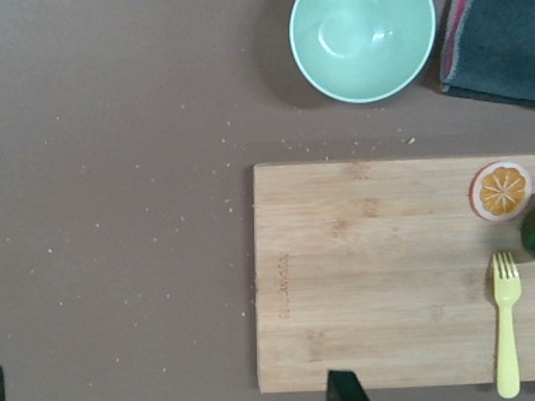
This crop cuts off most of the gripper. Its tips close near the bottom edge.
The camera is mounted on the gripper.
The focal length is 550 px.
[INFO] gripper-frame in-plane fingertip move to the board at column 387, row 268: Right: 0.190 m and down: 0.065 m
